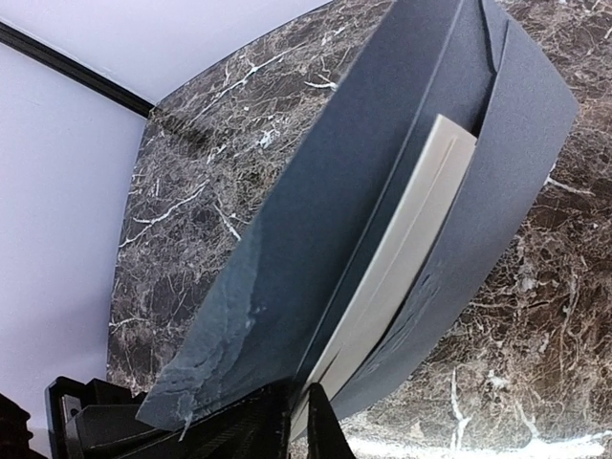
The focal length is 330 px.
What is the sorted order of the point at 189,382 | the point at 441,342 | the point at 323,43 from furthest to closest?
1. the point at 323,43
2. the point at 441,342
3. the point at 189,382

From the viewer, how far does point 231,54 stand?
22.50 inches

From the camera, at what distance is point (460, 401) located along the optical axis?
21.6 cm

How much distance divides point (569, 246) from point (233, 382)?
261 mm

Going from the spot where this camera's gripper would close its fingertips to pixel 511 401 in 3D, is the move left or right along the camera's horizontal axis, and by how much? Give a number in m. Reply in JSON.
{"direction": "right", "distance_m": 0.165}

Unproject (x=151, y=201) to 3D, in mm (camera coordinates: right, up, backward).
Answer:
(-274, 55, -574)

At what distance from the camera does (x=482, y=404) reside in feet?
0.671

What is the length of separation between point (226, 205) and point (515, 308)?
1.190 ft

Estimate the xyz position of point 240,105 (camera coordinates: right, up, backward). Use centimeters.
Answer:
(-9.0, 19.7, -48.9)

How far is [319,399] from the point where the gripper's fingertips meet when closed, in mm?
7

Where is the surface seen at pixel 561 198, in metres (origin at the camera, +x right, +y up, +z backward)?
(0.219, 0.026, -0.209)

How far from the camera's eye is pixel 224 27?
0.529 meters

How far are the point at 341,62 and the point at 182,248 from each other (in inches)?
13.72

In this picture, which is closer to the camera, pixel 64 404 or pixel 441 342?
pixel 64 404

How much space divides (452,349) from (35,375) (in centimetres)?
67.4

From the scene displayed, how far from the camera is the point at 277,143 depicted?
1.356 feet

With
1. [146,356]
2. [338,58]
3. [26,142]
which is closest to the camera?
[338,58]

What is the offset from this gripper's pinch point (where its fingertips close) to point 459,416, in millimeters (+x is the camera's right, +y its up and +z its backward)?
(129, -97, -118)

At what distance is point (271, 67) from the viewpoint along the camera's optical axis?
474mm

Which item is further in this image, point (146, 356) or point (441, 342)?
point (146, 356)

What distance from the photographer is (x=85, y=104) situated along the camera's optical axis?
0.619 m

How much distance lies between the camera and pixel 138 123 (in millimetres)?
748

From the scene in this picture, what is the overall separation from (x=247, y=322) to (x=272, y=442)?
4.1cm

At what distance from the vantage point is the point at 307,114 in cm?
39.8

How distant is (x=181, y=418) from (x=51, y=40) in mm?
812

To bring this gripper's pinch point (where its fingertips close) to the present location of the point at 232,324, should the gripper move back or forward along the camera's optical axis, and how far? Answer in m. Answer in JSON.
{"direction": "back", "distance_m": 0.023}

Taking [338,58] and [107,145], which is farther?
[107,145]
